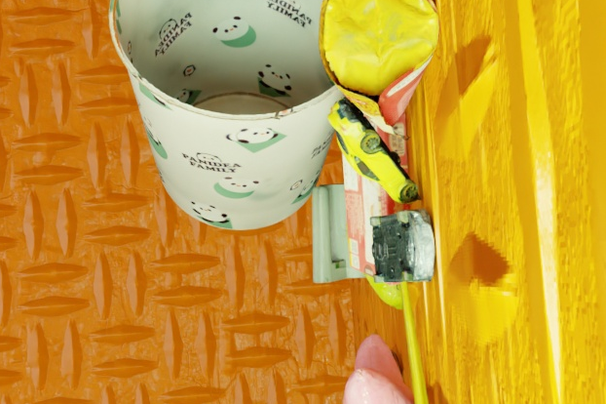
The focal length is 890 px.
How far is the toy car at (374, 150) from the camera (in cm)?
67.9
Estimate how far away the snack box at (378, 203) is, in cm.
80.5
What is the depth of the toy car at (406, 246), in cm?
67.6
